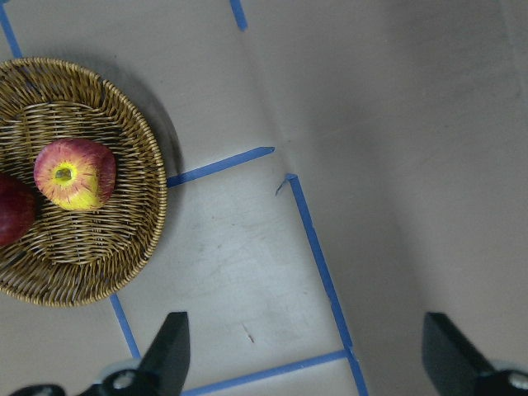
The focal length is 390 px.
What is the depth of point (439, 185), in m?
0.392
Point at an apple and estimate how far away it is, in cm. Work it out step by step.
Position in the image: (74, 171)
Endpoints: (74, 139), (74, 209)
Span in pixels = 209 - 139 = 70 px
Physical span ≈ 6.6 cm
Distance from the camera = focal length · physical span / span in pixels = 390 · 6.6 / 70 = 36.8 cm
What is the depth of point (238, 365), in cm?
44.0
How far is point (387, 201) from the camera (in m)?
0.398
